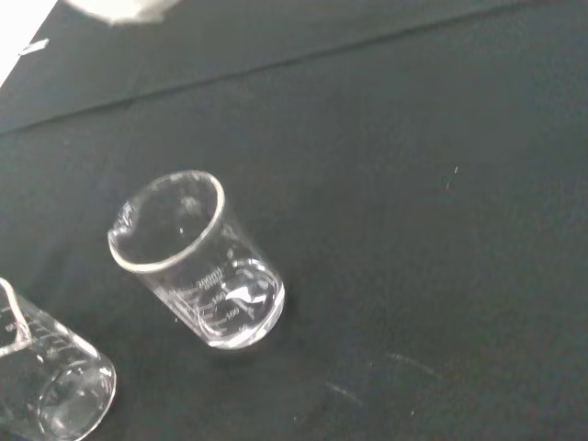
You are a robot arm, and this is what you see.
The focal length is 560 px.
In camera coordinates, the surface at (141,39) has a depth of 66.1 centimetres.
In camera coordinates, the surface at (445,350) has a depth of 29.9 centimetres.
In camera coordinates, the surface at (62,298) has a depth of 43.0 centimetres.
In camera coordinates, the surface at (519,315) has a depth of 29.8 centimetres.
